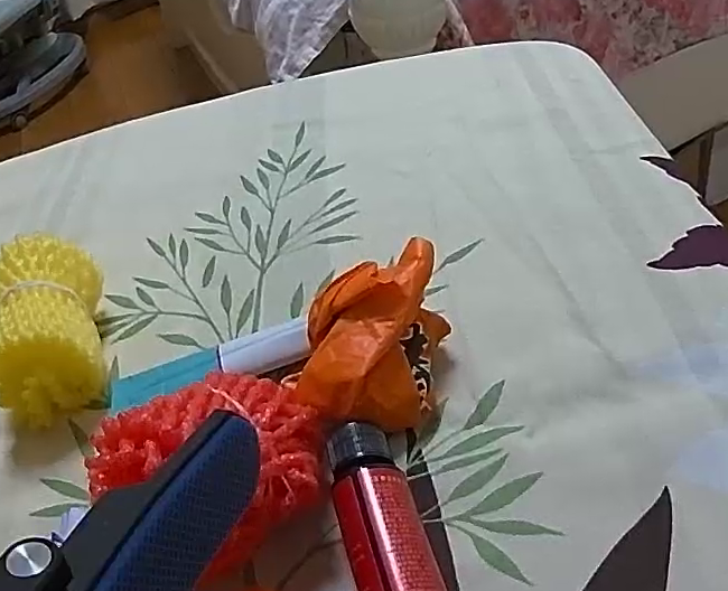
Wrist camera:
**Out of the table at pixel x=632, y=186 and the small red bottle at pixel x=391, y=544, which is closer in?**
small red bottle

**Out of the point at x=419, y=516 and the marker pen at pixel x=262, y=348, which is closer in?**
point at x=419, y=516

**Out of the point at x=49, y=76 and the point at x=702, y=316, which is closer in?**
point at x=702, y=316

